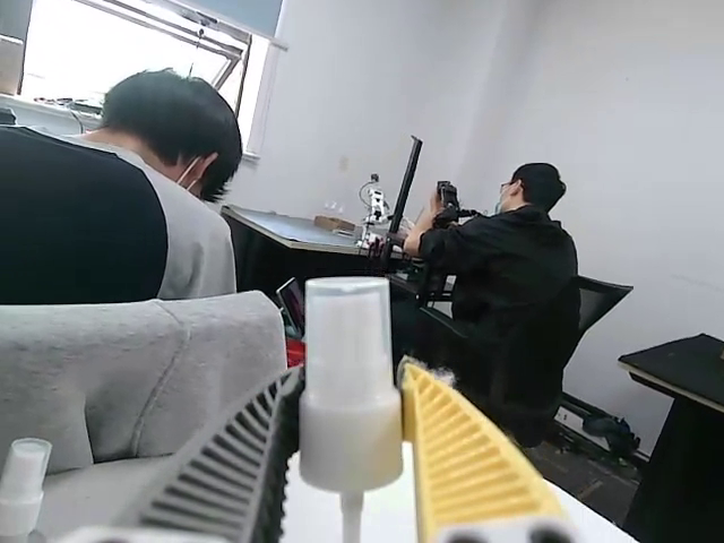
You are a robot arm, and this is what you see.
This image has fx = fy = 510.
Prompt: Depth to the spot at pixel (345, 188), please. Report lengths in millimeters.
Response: 2807 millimeters or so.

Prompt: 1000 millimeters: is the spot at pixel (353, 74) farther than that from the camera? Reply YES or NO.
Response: YES

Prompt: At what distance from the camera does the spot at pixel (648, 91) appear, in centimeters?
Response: Maybe 225.8 centimeters.

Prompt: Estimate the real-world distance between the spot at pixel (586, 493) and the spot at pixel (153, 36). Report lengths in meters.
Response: About 2.520 meters.

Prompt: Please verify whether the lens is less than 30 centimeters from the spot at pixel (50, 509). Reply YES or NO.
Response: NO

